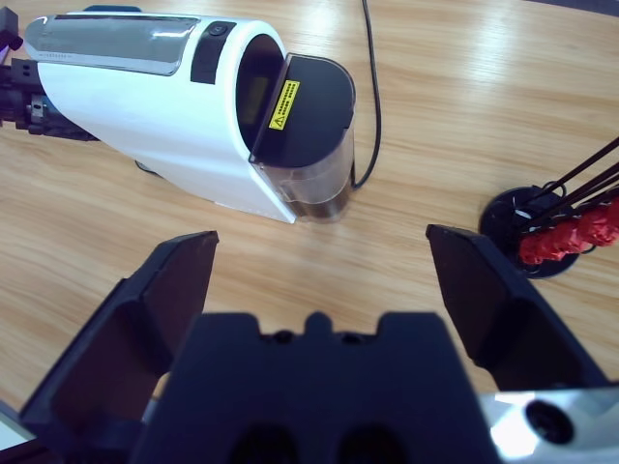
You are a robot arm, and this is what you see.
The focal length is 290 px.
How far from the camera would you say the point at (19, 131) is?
Roughly 51 cm from the viewpoint.

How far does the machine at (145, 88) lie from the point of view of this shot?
Estimated at 21 cm.

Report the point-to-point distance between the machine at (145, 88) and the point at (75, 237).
Close to 36 cm.

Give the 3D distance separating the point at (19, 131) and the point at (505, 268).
About 77 cm, straight-line.

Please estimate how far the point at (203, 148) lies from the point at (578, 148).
The distance is about 44 cm.

